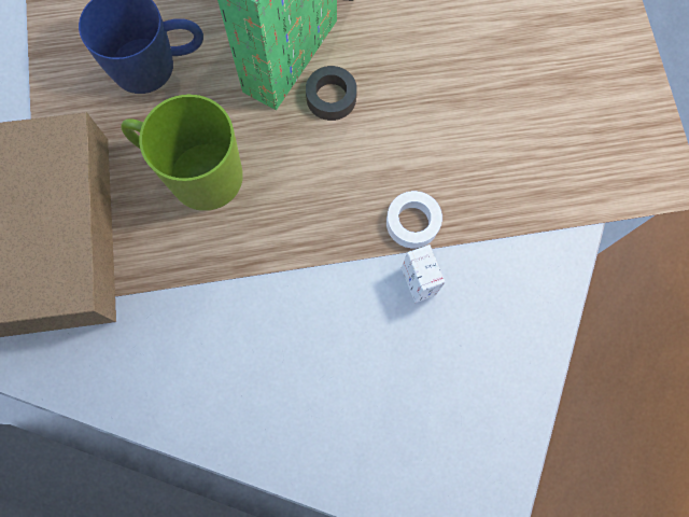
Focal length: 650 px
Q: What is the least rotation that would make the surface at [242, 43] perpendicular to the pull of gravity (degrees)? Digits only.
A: 90
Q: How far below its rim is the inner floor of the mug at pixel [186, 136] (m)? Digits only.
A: 0.089
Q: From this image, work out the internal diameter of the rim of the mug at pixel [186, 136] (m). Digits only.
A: 0.078
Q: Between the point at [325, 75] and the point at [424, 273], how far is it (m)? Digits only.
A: 0.239
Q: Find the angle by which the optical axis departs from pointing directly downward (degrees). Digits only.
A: 15
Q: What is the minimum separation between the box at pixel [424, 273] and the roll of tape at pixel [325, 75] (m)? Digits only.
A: 0.170
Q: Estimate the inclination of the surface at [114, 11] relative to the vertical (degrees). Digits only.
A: 3
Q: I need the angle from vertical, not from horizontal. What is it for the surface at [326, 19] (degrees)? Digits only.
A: 0
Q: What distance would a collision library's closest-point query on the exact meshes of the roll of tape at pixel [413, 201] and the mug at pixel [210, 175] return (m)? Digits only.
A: 0.149
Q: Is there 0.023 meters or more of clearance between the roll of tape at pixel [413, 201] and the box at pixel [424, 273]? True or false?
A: False
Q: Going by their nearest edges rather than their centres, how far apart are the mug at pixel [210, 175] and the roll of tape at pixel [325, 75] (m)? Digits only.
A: 0.090
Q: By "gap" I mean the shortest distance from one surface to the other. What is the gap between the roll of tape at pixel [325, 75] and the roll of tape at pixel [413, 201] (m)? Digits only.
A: 0.107
